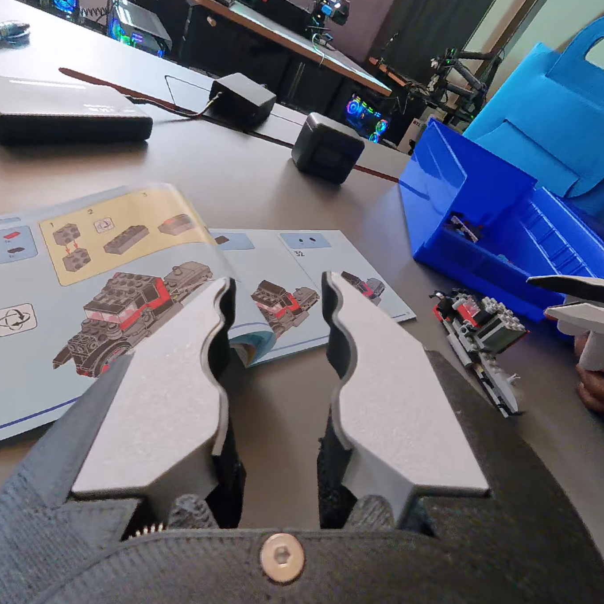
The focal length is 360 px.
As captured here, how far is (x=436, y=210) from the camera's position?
1.367 feet

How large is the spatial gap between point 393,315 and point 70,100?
0.321 metres

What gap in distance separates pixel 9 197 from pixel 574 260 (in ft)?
1.905

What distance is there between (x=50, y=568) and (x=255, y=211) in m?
0.318

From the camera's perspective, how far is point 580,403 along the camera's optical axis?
37.7 cm

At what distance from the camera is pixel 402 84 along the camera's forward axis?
3.289 meters

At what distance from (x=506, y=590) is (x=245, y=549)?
0.035 meters

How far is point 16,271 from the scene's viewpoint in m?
0.176

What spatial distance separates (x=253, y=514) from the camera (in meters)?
0.154

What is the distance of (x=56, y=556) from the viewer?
0.165 feet

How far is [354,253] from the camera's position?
0.377m

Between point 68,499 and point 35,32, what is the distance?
21.21 inches

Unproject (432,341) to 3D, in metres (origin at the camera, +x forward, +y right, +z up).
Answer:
(0.327, 0.116, -0.036)

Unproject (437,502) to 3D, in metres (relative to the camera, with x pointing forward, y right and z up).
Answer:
(0.061, 0.023, -0.035)

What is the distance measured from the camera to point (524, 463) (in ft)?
0.223

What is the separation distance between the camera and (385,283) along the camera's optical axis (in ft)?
1.186

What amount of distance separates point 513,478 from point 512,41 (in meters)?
5.921

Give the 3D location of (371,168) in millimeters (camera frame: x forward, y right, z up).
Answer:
(628, 116, 227)
